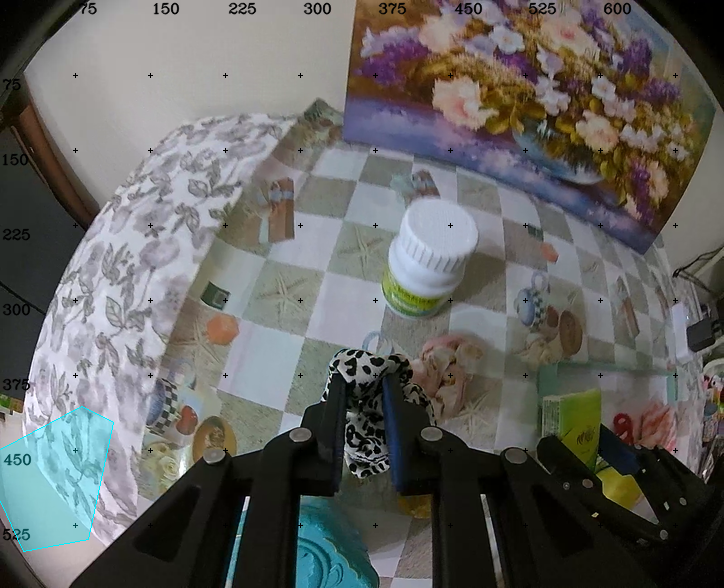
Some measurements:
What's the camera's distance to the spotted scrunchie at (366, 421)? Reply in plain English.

It's 11.7 cm away.

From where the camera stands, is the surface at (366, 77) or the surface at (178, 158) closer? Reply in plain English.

The surface at (366, 77), I think.

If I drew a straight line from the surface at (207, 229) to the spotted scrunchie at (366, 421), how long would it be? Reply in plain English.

It comes to 28.1 cm.

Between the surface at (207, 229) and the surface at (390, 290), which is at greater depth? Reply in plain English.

That's the surface at (207, 229).

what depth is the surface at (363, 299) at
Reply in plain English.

Its depth is about 25.2 cm.

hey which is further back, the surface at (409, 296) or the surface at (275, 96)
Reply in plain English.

The surface at (275, 96) is more distant.

